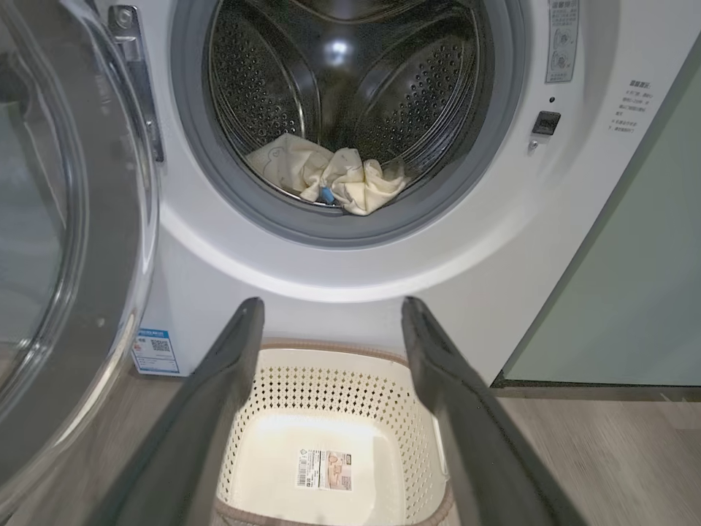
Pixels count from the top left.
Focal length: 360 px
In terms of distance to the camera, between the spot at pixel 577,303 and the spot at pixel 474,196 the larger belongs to the spot at pixel 577,303.
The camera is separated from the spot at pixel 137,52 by 29.6 cm.
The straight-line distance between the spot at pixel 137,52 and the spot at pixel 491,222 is 39.8 cm.
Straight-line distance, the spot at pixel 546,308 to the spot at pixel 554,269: 7.7 cm.
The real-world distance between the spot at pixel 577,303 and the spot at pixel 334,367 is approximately 35.1 cm.
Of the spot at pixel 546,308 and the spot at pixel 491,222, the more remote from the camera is the spot at pixel 546,308.
